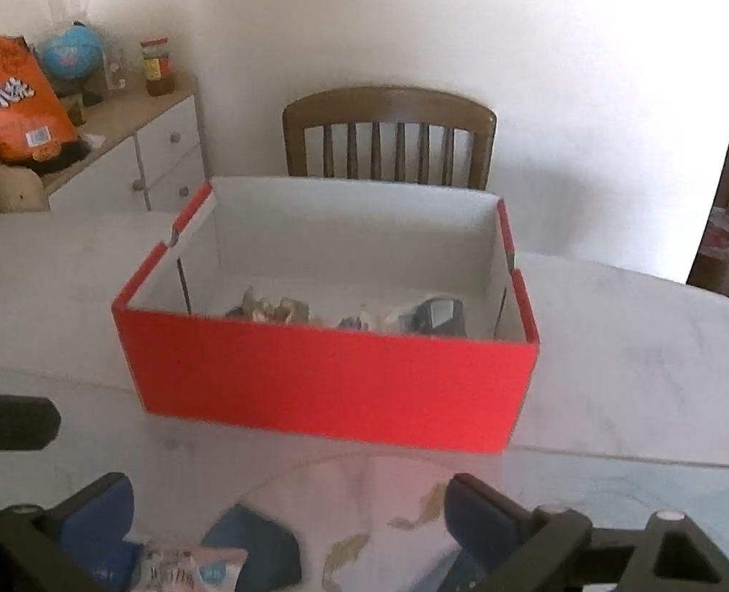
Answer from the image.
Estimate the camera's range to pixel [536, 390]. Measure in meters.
0.434 meters
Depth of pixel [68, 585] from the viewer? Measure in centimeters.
5.6 centimeters
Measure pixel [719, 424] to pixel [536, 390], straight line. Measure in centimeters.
18.8 centimeters
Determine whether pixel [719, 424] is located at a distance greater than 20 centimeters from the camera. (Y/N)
Y
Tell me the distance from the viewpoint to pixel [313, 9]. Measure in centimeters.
105.9 centimeters
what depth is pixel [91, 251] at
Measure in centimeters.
59.8 centimeters
